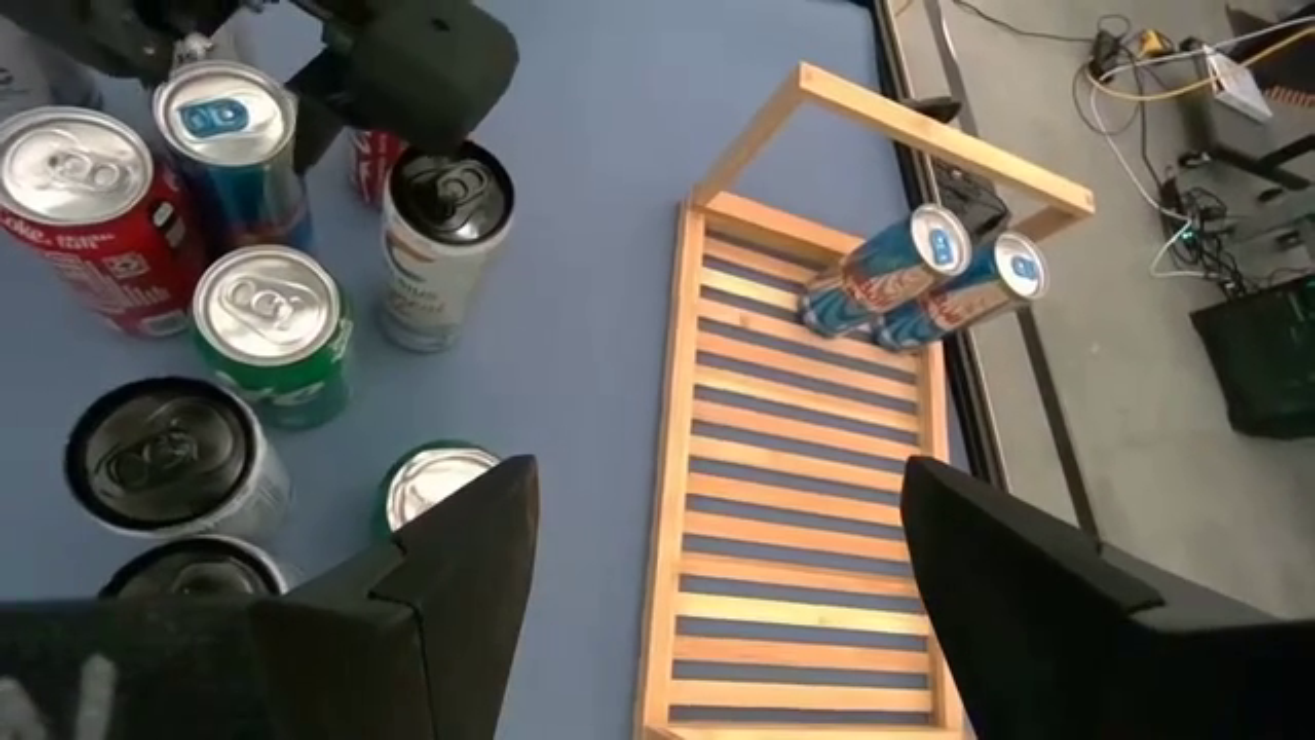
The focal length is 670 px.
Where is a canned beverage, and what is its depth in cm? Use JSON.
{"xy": [93, 198], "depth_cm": 26.5}
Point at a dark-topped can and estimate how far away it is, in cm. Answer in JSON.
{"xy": [175, 473], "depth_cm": 22.3}
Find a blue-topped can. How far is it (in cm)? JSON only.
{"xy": [1001, 280], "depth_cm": 46.4}
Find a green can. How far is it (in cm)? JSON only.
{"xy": [272, 311], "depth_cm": 27.7}
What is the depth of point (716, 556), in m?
0.46
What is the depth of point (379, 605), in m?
0.06
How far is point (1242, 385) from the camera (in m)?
2.16
